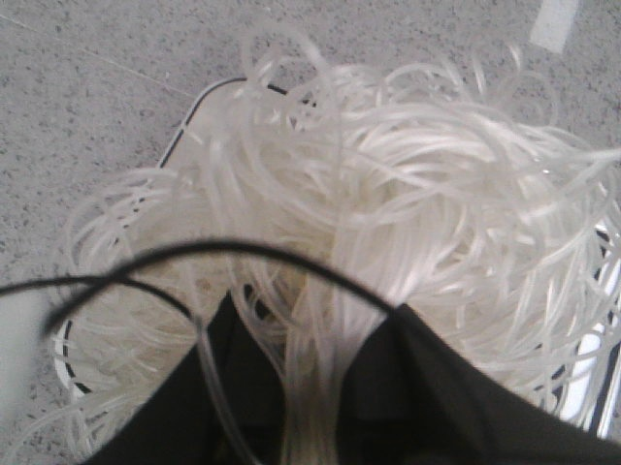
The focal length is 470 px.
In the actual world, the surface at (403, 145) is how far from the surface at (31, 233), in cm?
The distance is about 17.7 cm.

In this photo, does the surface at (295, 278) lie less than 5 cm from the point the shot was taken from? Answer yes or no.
no

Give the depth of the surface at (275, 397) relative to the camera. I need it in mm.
Around 76 mm.

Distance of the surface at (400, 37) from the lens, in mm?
Roughly 251 mm.

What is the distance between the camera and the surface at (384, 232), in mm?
122 mm or so.

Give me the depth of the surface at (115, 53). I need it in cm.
The surface at (115, 53) sits about 24.6 cm away.

